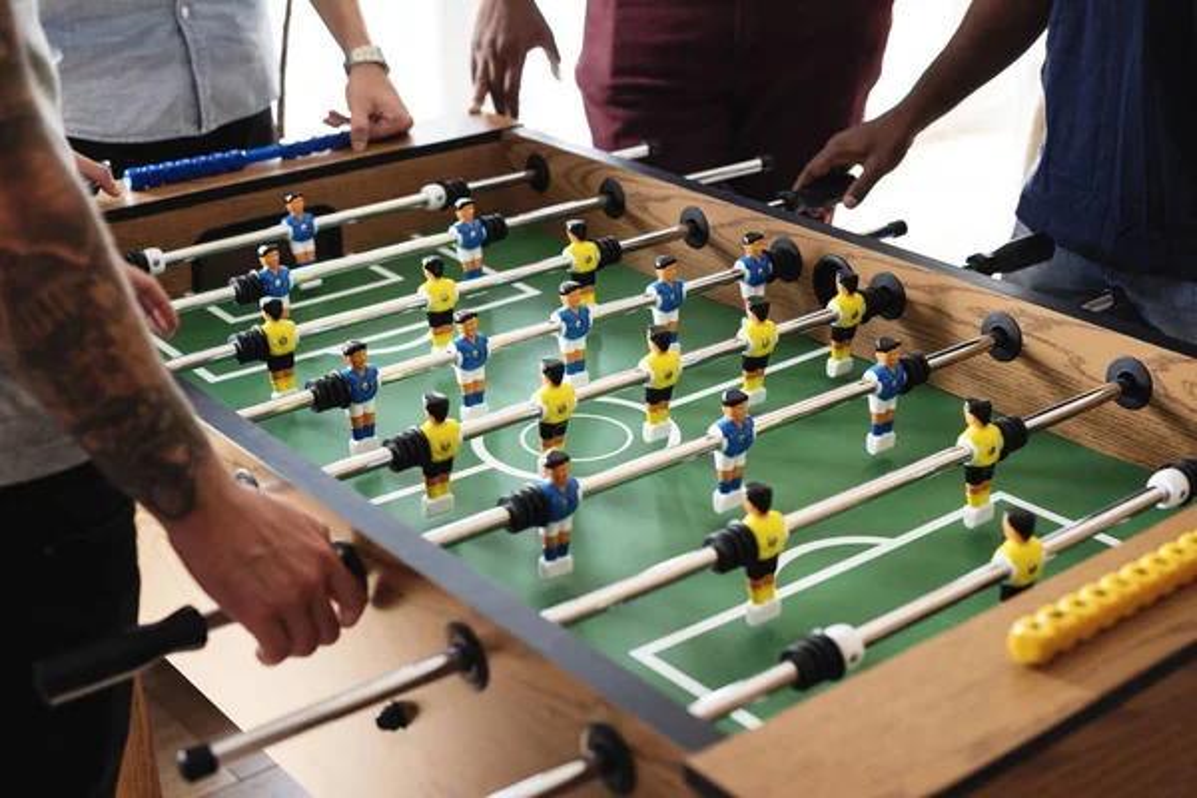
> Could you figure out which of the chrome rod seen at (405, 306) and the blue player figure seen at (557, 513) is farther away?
chrome rod
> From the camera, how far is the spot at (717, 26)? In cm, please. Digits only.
298
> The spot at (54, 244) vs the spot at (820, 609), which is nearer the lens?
spot at (54, 244)
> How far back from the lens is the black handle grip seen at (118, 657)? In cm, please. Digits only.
167
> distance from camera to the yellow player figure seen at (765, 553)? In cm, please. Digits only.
185
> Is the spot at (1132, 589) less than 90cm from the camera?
no
